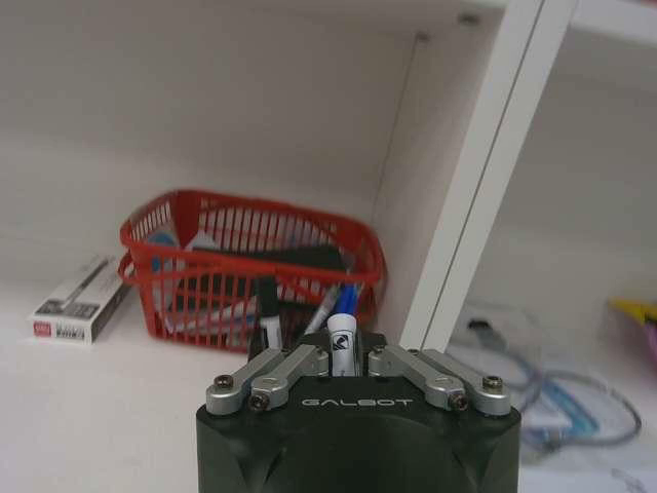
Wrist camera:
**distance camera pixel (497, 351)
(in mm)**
445 millimeters

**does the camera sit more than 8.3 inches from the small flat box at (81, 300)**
yes

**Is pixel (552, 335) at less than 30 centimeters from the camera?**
no

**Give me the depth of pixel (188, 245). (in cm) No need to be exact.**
50 centimeters

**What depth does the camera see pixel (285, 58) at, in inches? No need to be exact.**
18 inches

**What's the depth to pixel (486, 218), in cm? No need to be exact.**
27 centimeters

